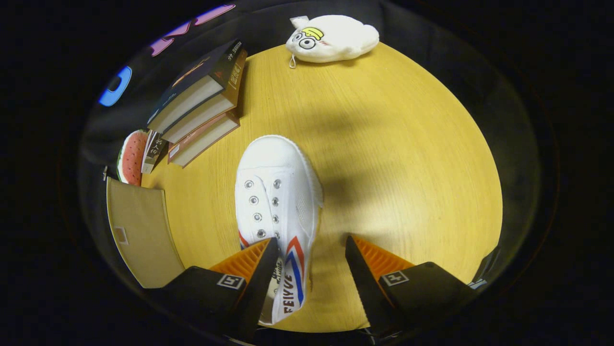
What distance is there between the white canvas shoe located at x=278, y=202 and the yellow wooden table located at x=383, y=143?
Approximately 14.0 cm.
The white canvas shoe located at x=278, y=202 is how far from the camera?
Approximately 14.6 cm.
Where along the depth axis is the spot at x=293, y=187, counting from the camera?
Approximately 14.6 cm.
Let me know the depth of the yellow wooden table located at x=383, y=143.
Approximately 16.9 cm.
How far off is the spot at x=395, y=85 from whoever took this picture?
Approximately 18.1 cm.
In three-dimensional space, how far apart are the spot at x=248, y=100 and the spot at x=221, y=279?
Approximately 31.4 cm.
